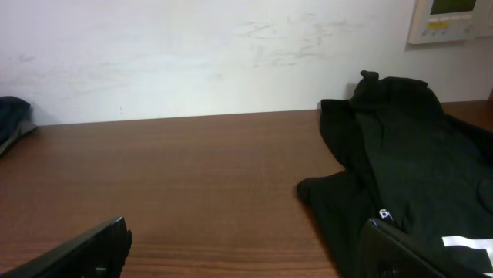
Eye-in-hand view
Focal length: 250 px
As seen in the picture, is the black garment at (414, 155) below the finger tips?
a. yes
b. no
b.
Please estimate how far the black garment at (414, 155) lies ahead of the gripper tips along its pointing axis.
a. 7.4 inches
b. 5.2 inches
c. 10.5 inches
c.
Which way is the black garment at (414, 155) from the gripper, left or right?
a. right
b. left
a.
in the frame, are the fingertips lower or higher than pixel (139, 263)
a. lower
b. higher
b.
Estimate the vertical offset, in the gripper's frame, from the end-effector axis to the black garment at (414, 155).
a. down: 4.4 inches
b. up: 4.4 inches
a.
